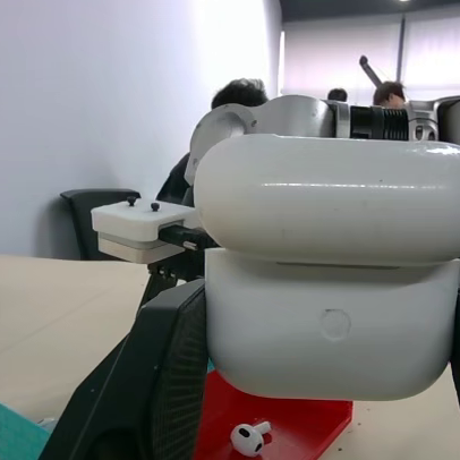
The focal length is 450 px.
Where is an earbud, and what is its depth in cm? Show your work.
Pixel: (246, 437)
Edges: (233, 428), (263, 442)
Size in the image = √((263 − 233)² + (442 − 428)²) = 33 px
Real size ≈ 2.1 cm
Depth = focal length × real size / size in the image = 450 × 2.1 / 33 = 28.6 cm
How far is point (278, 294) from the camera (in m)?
0.086
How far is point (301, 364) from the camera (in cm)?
8.7
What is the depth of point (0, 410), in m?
0.249
